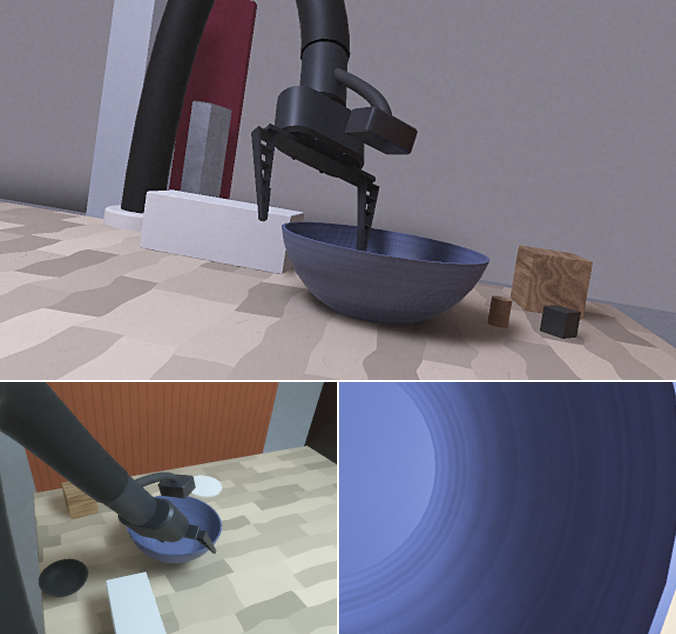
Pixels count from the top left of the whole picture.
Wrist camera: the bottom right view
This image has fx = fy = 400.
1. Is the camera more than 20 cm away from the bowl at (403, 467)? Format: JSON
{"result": false}
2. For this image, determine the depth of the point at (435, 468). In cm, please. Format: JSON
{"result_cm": 13.8}
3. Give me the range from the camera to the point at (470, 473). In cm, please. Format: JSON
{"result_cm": 13.9}
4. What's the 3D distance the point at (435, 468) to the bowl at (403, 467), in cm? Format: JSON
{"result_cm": 1.1}
